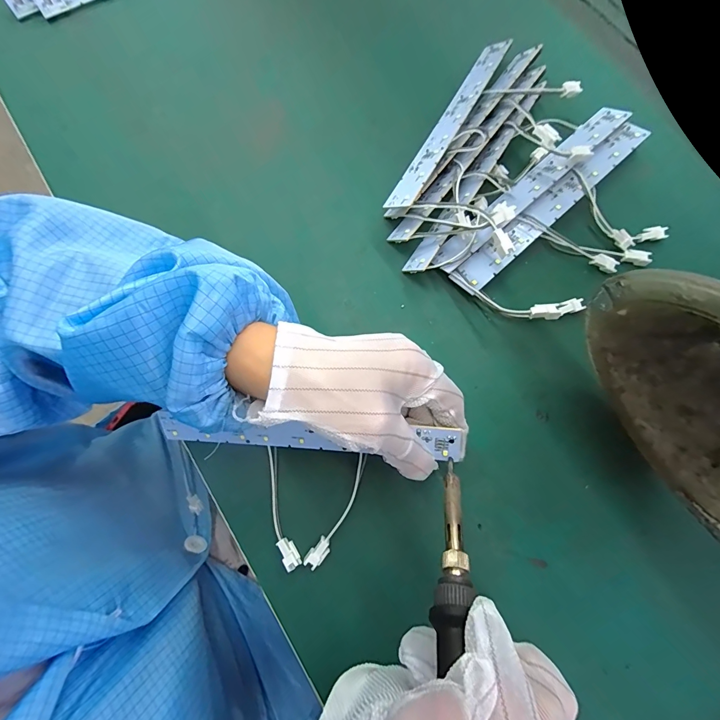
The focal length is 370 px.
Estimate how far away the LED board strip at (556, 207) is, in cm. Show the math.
Endpoints: (450, 278), (631, 113)
True span ≈ 18.6 cm
Span in the image = √((631 − 450)² + (278 − 113)²) = 245 px
Distance from the camera = focal length × true span / span in the image = 370 × 18.6 / 245 = 28.1 cm
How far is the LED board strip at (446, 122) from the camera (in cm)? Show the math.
Endpoints: (511, 39), (397, 215)
True span ≈ 16.7 cm
Span in the image = √((511 − 397)² + (215 − 39)²) = 210 px
Distance from the camera = focal length × true span / span in the image = 370 × 16.7 / 210 = 29.4 cm
